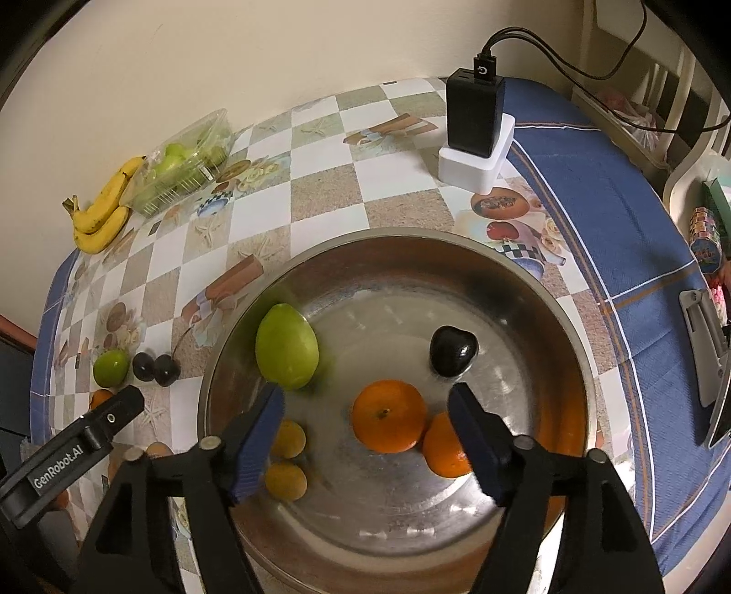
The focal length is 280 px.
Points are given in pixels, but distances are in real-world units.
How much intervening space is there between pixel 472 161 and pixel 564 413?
0.628 feet

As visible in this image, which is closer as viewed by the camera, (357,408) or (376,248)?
(357,408)

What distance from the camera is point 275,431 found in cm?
9.4

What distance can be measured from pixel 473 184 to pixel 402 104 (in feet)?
0.577

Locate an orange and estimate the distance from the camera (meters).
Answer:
(389, 416), 0.128 meters

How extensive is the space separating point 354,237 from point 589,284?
17.7 cm

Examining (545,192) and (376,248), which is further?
(545,192)

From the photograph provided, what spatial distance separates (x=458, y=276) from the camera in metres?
0.168

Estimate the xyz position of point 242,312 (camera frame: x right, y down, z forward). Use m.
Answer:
(-0.079, -0.001, 0.170)

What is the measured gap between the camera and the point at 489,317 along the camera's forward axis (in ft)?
0.537

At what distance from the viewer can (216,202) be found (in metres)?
0.271

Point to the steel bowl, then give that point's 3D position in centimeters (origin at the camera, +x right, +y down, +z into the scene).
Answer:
(539,293), at (9.9, -1.2, 13.6)

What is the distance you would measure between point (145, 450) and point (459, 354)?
0.281 metres

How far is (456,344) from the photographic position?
0.146 m

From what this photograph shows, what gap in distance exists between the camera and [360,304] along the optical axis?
18.7cm

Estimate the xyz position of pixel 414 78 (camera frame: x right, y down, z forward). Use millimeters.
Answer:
(72, -343, 296)

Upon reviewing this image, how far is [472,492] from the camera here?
0.132m

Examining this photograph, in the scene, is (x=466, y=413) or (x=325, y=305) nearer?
(x=466, y=413)

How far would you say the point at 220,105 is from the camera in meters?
0.296
